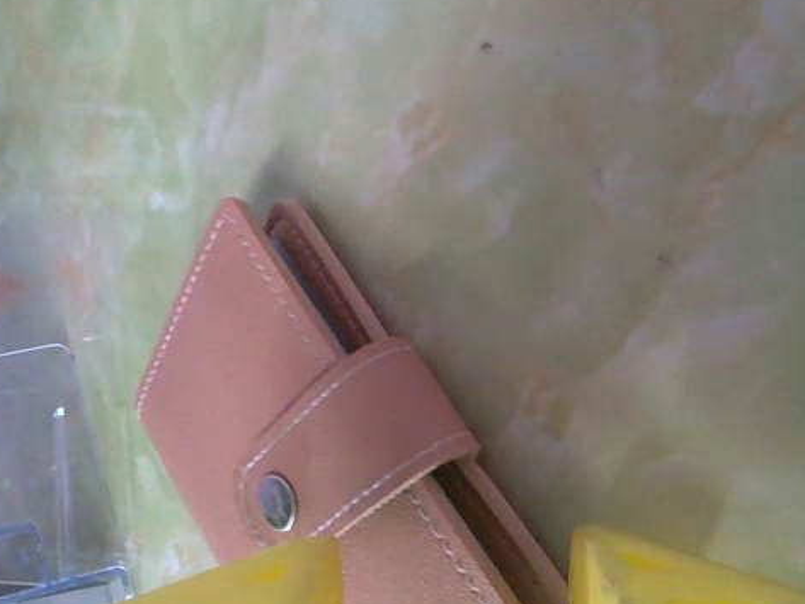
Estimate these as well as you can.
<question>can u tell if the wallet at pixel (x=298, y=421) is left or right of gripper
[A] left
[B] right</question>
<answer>A</answer>
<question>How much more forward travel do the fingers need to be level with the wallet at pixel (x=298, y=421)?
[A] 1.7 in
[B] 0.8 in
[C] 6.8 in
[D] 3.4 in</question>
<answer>B</answer>
